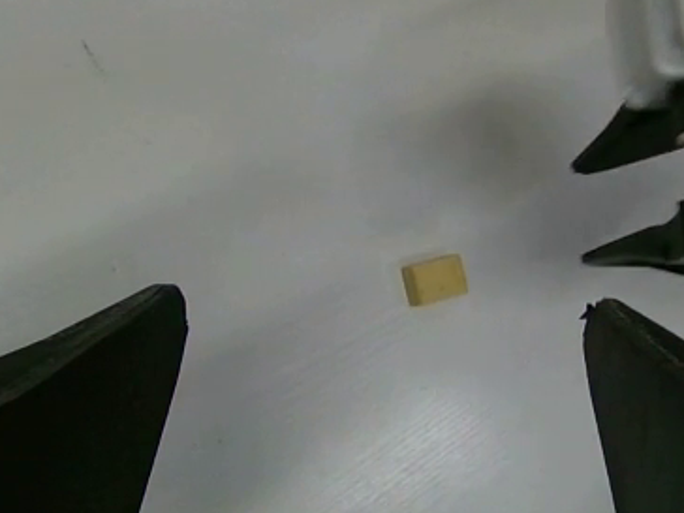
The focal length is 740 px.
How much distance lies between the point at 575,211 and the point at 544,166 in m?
0.037

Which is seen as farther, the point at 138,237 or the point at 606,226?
the point at 606,226

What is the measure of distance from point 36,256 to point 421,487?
0.215 m

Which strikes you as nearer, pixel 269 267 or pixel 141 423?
pixel 141 423

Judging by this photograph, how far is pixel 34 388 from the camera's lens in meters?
0.097

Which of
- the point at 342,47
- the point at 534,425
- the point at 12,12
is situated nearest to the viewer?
the point at 12,12

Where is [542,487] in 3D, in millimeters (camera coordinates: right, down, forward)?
(116, 133, 421)

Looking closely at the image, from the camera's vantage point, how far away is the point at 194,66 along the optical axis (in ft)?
1.158

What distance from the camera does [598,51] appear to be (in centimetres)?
49.9

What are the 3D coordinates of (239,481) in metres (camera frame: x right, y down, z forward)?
(-0.045, 0.100, 0.337)

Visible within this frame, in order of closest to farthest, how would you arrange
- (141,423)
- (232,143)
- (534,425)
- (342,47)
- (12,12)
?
1. (141,423)
2. (12,12)
3. (232,143)
4. (342,47)
5. (534,425)

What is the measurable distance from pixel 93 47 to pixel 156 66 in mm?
28

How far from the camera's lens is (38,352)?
0.110 metres

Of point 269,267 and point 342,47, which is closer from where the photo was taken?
point 269,267

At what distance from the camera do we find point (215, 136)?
354 mm

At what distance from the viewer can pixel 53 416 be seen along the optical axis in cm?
10.2

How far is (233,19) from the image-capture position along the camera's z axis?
0.366m

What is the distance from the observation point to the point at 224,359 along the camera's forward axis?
1.120ft

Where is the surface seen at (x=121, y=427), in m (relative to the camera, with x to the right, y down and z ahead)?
(-0.036, 0.028, 0.125)

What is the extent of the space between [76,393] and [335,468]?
26.7 cm

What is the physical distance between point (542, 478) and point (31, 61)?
1.115 ft

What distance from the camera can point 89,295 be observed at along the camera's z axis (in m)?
0.317

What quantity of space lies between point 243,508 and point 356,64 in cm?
23.0
